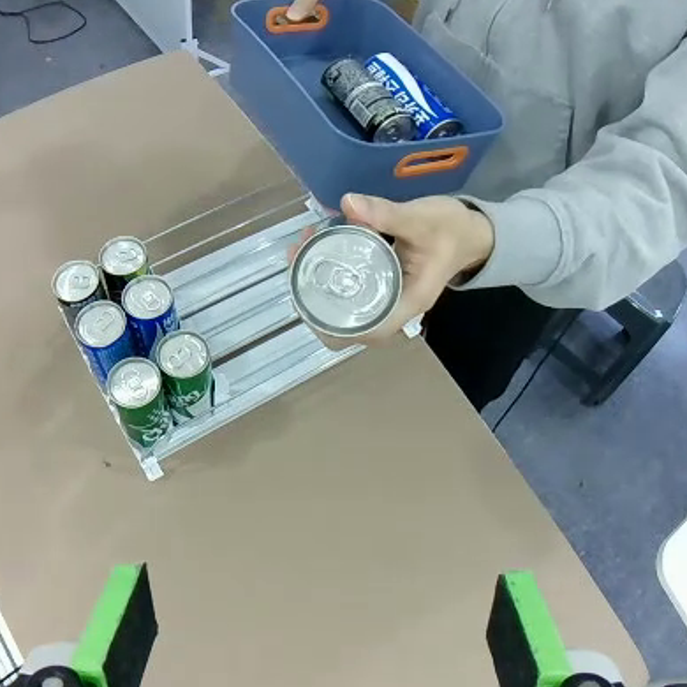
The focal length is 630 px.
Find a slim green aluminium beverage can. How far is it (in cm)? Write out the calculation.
Position in the image: (138, 398)
Endpoints: (117, 409), (165, 397)
Size in pixels = √((165 - 117)² + (409 - 397)²) = 49 px
True size ≈ 4.6 cm
Depth = focal length × true size / size in pixels = 630 × 4.6 / 49 = 59.1 cm
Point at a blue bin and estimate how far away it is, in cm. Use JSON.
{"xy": [330, 136], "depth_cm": 52.5}
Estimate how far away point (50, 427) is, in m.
0.70
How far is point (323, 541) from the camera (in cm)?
67.9
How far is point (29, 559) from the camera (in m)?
0.64
